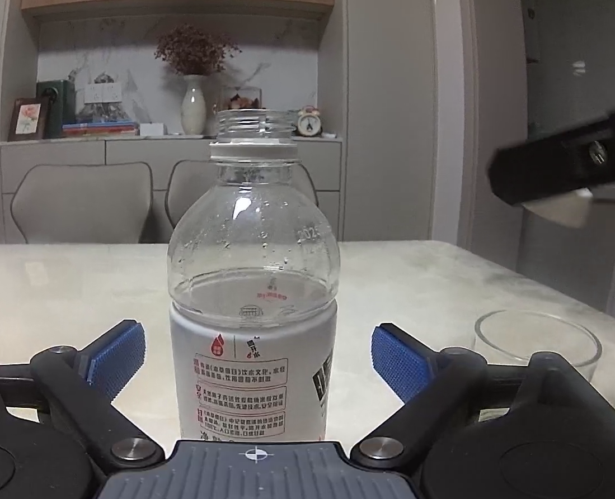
Which is nearer in depth, the spot at pixel (177, 468) or the spot at pixel (382, 4)?
spot at pixel (177, 468)

Which is nearer in depth, the spot at pixel (520, 162) or the spot at pixel (317, 180)?
spot at pixel (520, 162)

Which is nearer in depth, the spot at pixel (427, 490) or the spot at pixel (195, 419)?
spot at pixel (427, 490)

how far the spot at pixel (442, 14) from the spot at pixel (177, 468)
[millimetres] A rough figure will do. Leave out the unit.
1693

